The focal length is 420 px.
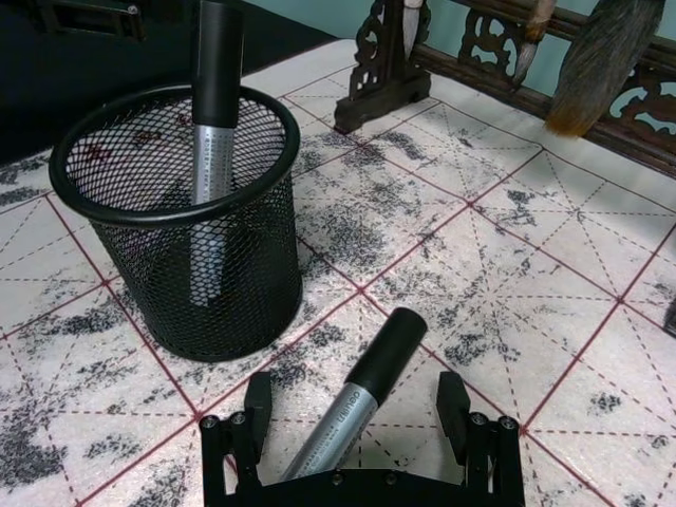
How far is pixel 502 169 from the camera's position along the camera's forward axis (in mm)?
301

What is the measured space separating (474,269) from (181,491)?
0.591 feet

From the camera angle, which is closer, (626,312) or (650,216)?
(626,312)

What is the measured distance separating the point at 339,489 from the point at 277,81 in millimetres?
362

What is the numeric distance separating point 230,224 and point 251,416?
2.60 inches

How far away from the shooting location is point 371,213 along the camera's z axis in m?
0.267

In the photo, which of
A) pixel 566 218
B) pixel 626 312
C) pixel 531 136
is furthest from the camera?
pixel 531 136

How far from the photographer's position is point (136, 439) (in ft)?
0.570

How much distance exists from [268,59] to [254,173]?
0.264 metres

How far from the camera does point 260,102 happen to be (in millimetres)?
177

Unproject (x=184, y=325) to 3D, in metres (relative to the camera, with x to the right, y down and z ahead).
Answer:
(-0.064, 0.031, 0.177)

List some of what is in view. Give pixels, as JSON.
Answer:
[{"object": "water-based marker", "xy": [372, 362]}]

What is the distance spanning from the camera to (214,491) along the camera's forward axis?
11.6cm

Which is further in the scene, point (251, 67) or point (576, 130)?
point (251, 67)

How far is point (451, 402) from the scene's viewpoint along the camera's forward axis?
146 mm

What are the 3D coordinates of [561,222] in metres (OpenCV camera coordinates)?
(0.145, -0.020, 0.265)

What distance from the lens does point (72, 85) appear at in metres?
0.372

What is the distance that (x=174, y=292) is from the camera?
160 mm
